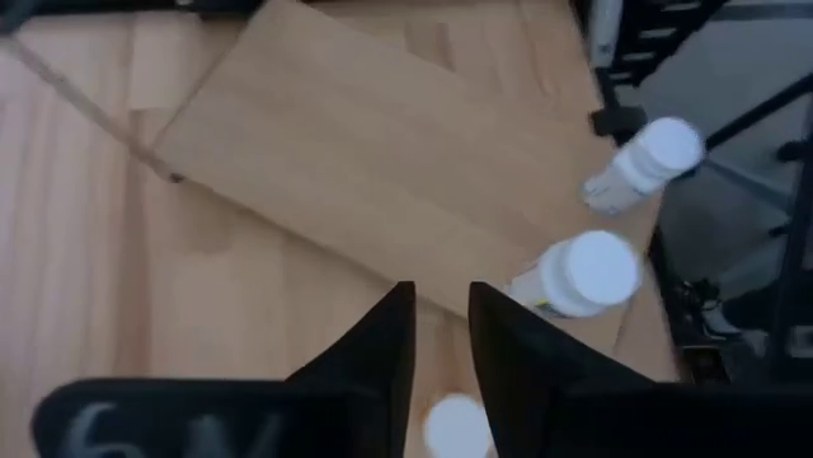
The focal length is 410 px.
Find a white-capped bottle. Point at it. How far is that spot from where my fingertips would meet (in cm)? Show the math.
Where the fingertips would meet: pixel (447, 305), depth: about 11.0 cm
White-capped bottle: pixel (665, 150), depth: about 27.0 cm
Ahead = object depth - fingertip depth = 27.0 - 11.0 = 16.0 cm
Right of the fingertips: about 15.9 cm
Down from the fingertips: about -7.3 cm
Straight-line distance = sqrt(ahead^2 + right^2 + down^2) = sqrt(16.0^2 + 15.9^2 + (-7.3)^2) = 23.7 cm
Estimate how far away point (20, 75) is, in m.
0.39
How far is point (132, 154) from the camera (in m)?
0.38
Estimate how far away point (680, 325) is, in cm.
36.8
